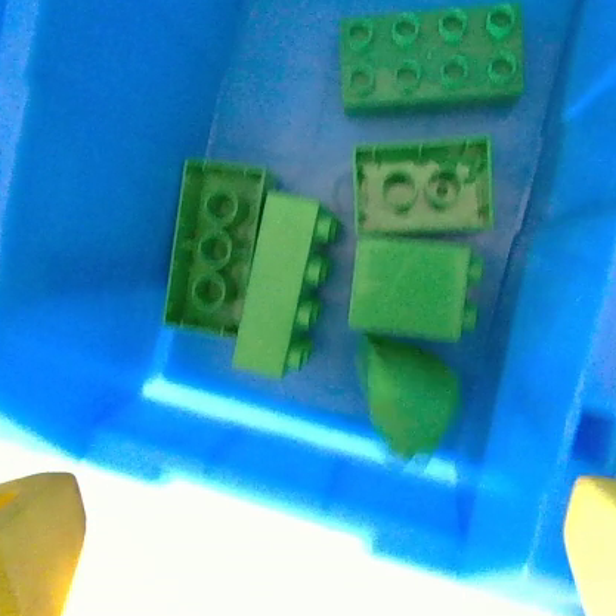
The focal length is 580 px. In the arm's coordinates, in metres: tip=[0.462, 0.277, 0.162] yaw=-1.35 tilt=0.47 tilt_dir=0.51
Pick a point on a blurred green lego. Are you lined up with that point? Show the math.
Blurred green lego: at (406, 392)
Where the gripper would land: (367, 388)
Offset right in the picture ≈ 0.013 m
Offset up in the picture ≈ -0.001 m
Picture right, in the arm's axes = (cos(yaw), sin(yaw)) = (cos(-1.35), sin(-1.35)) = (0.219, -0.976)
Picture up, in the arm's axes = (-sin(yaw), cos(yaw)) = (0.976, 0.219)
Move = offset right × picture right + offset up × picture up = 0.013 × (0.219, -0.976) + (-0.001) × (0.976, 0.219) = (0.002, -0.013) m
New position = tip + move = (0.462, 0.277) + (0.002, -0.013) = (0.464, 0.264) m
Distance to move = √(0.002² + (-0.013)²) = 0.013 m
Lined up (within 0.02 m)? 0.013 < 0.02, so yes
